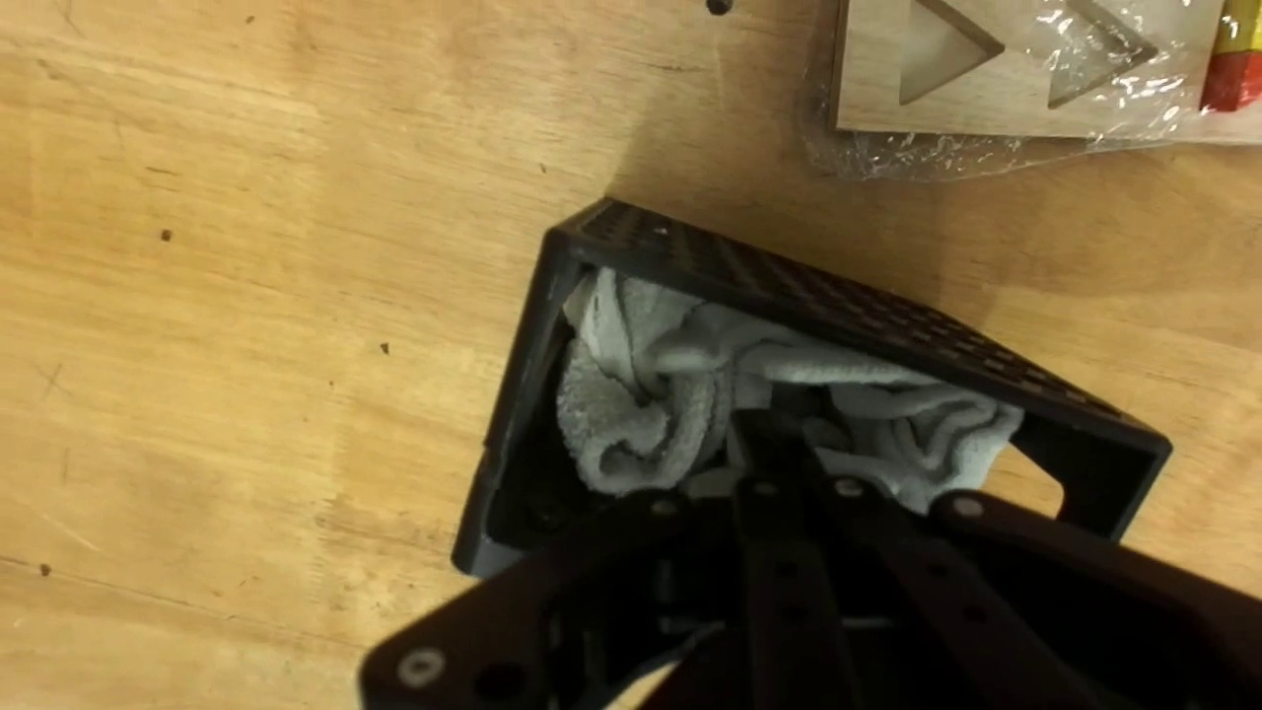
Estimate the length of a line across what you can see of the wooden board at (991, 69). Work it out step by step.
Actual size ≈ 11.6 cm
Edge pixels: (836, 69), (1205, 69)
Size in the image = 1205 − 836 = 369 px
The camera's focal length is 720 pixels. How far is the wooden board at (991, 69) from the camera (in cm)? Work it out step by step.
Distance = focal length × actual size / size in the image = 720 × 11.6 / 369 = 22.6 cm
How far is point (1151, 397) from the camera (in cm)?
27.9
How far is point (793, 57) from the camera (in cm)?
25.1
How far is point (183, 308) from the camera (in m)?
0.287
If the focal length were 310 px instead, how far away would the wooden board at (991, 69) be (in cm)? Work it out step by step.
Distance = focal length × actual size / size in the image = 310 × 11.6 / 369 = 9.7 cm
